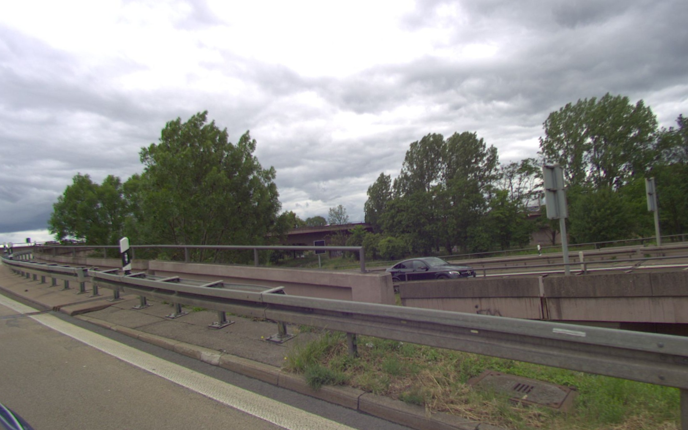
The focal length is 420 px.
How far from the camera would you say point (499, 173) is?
75.8 metres

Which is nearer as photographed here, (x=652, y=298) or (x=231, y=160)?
(x=652, y=298)

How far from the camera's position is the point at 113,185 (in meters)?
29.1

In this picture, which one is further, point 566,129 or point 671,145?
point 566,129

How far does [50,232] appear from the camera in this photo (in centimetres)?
2780

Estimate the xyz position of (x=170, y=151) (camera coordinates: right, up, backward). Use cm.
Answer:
(-603, 212, -1489)

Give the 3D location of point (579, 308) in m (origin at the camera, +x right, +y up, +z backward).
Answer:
(6.38, -2.48, -11.19)

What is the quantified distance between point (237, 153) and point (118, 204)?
16.5 metres

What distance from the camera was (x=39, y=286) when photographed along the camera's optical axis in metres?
12.9

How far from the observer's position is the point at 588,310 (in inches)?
434

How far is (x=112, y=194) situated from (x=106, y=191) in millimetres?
620

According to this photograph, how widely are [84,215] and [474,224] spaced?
49938 millimetres

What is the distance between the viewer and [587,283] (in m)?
11.0

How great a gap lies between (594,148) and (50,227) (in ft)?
211

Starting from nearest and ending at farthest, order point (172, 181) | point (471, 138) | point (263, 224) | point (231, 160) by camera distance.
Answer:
point (172, 181) < point (231, 160) < point (263, 224) < point (471, 138)

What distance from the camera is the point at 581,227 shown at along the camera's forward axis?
162 ft

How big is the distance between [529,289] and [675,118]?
59.4 m

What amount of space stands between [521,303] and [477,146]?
68.2 m

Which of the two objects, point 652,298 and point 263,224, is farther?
point 263,224

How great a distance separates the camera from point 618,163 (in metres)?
57.3

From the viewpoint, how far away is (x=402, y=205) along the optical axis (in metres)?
78.5

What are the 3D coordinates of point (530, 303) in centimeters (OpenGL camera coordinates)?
(546, -252, -1214)

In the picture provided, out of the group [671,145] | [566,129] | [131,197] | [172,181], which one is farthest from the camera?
[566,129]
